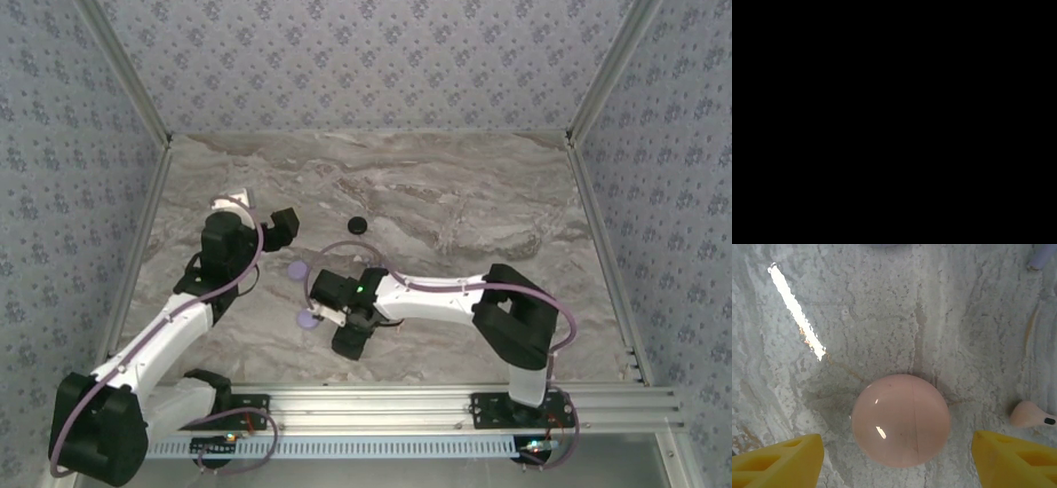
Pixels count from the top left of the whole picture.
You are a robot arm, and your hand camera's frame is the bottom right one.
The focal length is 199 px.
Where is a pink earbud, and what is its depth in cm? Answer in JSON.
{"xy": [1031, 414], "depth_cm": 10.4}
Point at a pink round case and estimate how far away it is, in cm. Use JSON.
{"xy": [901, 419], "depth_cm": 9.6}
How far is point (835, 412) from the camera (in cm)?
11.1
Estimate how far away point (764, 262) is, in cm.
8.9
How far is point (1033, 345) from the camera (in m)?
0.10
